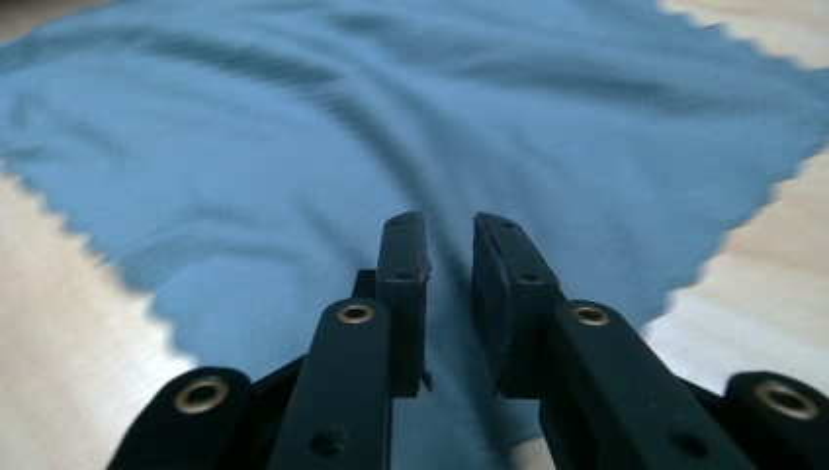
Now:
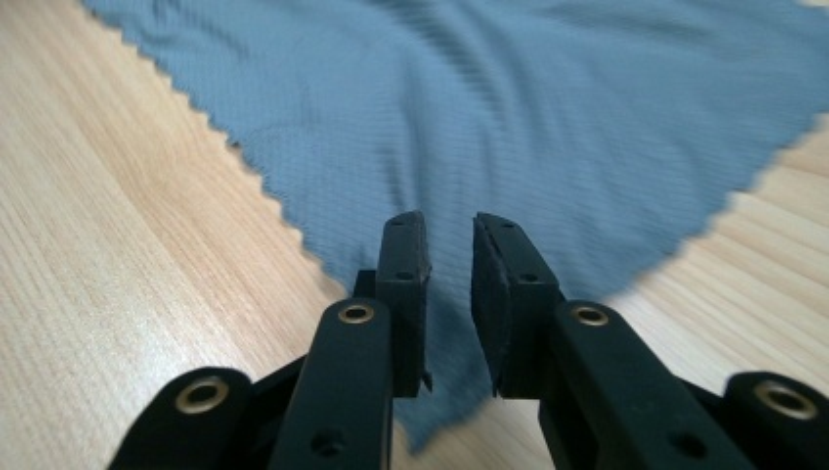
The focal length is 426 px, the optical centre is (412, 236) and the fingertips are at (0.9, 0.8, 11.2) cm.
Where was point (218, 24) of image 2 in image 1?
[93, 124]
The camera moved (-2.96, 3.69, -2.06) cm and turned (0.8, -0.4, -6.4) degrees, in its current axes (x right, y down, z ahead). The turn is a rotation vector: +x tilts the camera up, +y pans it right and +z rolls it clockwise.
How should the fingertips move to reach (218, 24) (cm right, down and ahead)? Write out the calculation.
Match in image 1: (93, 124)
Lens distortion: small
With the camera's turn undone = (93, 124) rotated by (-0.8, 0.4, 6.4) degrees = (113, 97)
Parallax in x = 113 − 218 = -105 px
Pixels from centre = 113 − 412 = -299 px
Depth = (focal length × move right − pixels from centre × move ahead) / parallax = (426 × (-2.96) − (-299) × (-2.06)) / (-105) = (-1260.96 − 615.94) / (-105) = -1876.9 / (-105) = 17.9 cm
Right of the camera ≈ -8.3 cm
Down from the camera ≈ -9.0 cm
Offset = (right, down, depth) − fingertips = (-8.3, -9.0, 17.9) − (0.9, 0.8, 11.2) = (-9.2, -9.8, 6.7) cm
Between the fingers? no
